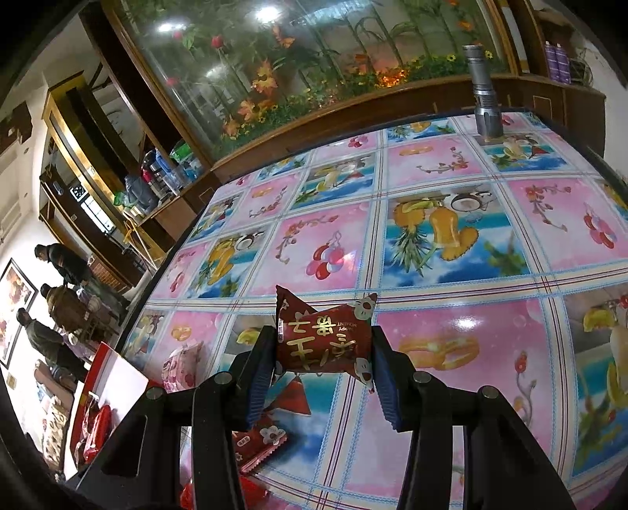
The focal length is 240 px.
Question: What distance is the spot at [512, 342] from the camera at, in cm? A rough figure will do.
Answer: Approx. 11 centimeters.

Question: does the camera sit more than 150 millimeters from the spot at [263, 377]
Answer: No.

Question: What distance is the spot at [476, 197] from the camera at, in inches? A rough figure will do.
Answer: Approx. 8 inches.

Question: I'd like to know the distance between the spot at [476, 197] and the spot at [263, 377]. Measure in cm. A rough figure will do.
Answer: Approx. 25 centimeters.

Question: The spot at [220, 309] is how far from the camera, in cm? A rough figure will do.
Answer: Approx. 26 centimeters.

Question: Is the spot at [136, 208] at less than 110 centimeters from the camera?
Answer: No.

